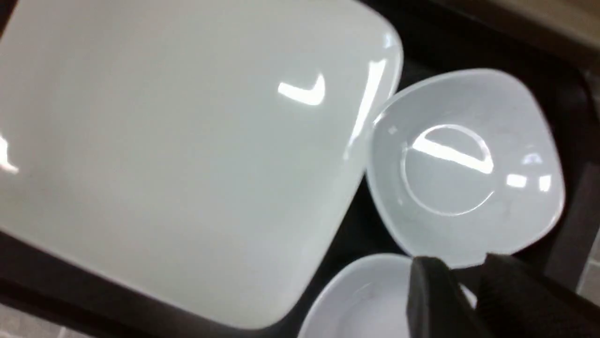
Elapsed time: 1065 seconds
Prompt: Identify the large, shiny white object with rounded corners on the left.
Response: It is a large white plate or serving dish.

Prompt: distance from the dish located at <463, 173> to the surface at <347, 268>? Report lengths in inches.
Response: 4.2 inches.

Prompt: How far away from the viewer does the surface at <60, 23> sit? Report lengths in inches.
Response: 11.0 inches.

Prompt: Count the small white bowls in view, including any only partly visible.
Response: Two small bowls

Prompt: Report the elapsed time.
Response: 1065 seconds

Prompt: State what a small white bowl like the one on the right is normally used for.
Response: Holding food or sauces

